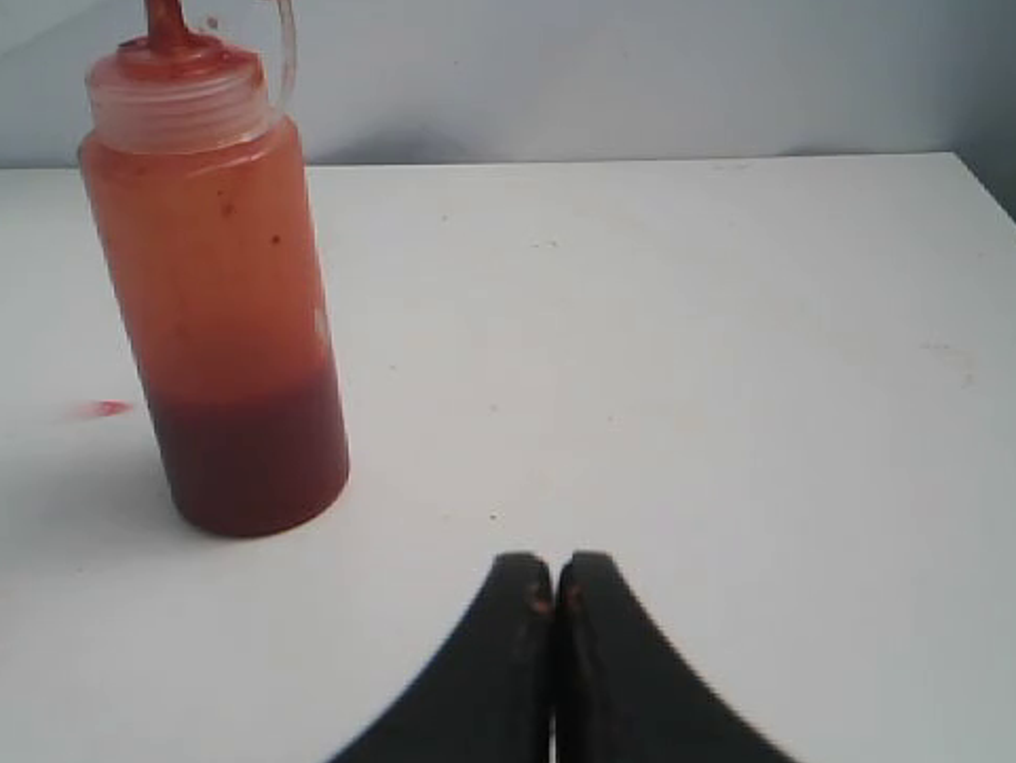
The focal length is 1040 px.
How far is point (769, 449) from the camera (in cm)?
44.0
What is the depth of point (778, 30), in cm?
66.4
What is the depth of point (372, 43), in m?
0.676
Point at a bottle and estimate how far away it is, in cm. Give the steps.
Position in the image: (224, 267)
Edge pixels: (102, 247), (312, 221)
Apparent span = sqrt((312 - 102)**2 + (247 - 221)**2) = 212 px
Real span ~ 6.7 cm
Distance from the camera = focal length * real span / apparent span = 1040 * 6.7 / 212 = 32.9 cm
